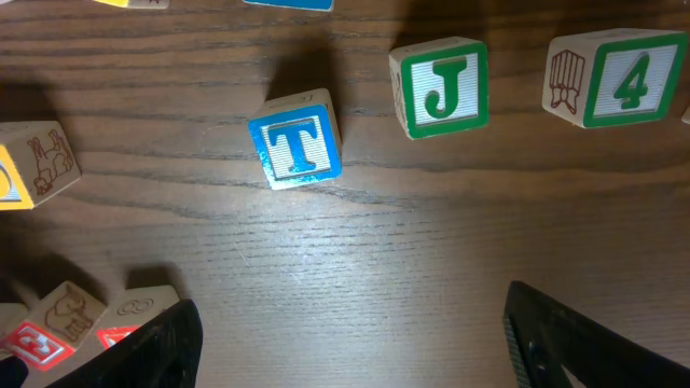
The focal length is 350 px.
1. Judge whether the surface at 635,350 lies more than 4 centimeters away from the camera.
Yep.
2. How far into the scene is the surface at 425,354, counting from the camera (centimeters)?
23.1 centimeters.
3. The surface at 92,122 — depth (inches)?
6.3 inches.
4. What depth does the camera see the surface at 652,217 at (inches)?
7.2 inches.
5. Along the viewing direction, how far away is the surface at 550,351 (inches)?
3.0 inches.
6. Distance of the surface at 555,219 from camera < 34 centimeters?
Yep.
